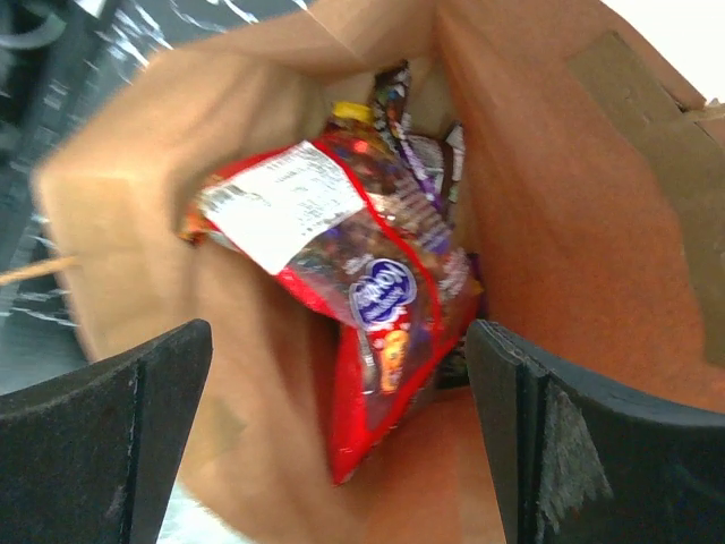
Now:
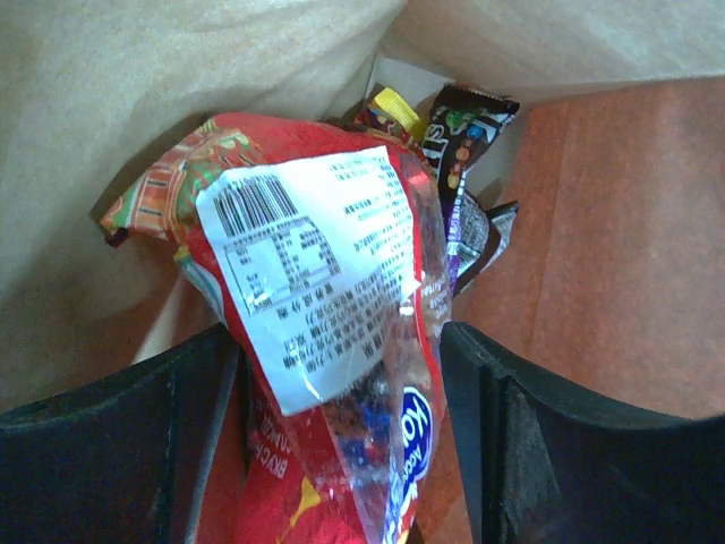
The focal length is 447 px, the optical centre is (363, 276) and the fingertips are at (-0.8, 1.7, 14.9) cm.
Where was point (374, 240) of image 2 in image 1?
[302, 189]
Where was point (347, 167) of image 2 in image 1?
[278, 163]
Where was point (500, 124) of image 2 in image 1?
[401, 81]
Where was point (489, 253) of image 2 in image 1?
[450, 163]
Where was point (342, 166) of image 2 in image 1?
[274, 164]
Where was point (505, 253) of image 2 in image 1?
[469, 156]
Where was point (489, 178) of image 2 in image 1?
[438, 115]
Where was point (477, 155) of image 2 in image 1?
[400, 109]
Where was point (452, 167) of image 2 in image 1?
[391, 125]
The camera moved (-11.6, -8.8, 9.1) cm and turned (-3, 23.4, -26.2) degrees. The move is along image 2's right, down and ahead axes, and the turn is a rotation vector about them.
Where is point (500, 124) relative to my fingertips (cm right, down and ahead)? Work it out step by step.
In image 1: (401, 81)
Lens distortion: small
Corrected for the turn = (401, 81) rotated by (3, -23.4, 26.2) degrees = (312, 48)
Shift in x = 312 - 500 = -188 px
Pixels from centre = 312 - 363 = -51 px
Depth = (focal length × move right - pixels from centre × move ahead) / shift = (447 × (-11.6) - (-51) × 9.1) / (-188) = (-5185.2 - (-464.1)) / (-188) = -4721.1 / (-188) = 25.1 cm
Right of the camera = (x - centre x) × depth / focal length = (500 - 363) × 25.1 / 447 = 7.7 cm
Down from the camera = (y - centre y) × depth / focal length = (124 - 276) × 25.1 / 447 = -8.5 cm
From the fingertips = (right, down, depth) - fingertips = (7.7, -8.5, 25.1) - (-0.8, 1.7, 14.9) = (8.5, -10.2, 10.2) cm
Between the fingers? no
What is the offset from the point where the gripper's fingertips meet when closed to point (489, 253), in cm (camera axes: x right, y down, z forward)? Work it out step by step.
In image 1: (450, 163)
Lens distortion: small
Corrected for the turn = (450, 163) rotated by (3, -23.4, 26.2) degrees = (318, 149)
Shift in x = 318 - 489 = -171 px
Pixels from centre = 318 - 363 = -45 px
Depth = (focal length × move right - pixels from centre × move ahead) / shift = (447 × (-11.6) - (-45) × 9.1) / (-171) = (-5185.2 - (-409.5)) / (-171) = -4775.7 / (-171) = 27.9 cm
Right of the camera = (x - centre x) × depth / focal length = (489 - 363) × 27.9 / 447 = 7.9 cm
Down from the camera = (y - centre y) × depth / focal length = (253 - 276) × 27.9 / 447 = -1.4 cm
From the fingertips = (right, down, depth) - fingertips = (7.9, -1.4, 27.9) - (-0.8, 1.7, 14.9) = (8.7, -3.1, 13.0) cm
Between the fingers? no
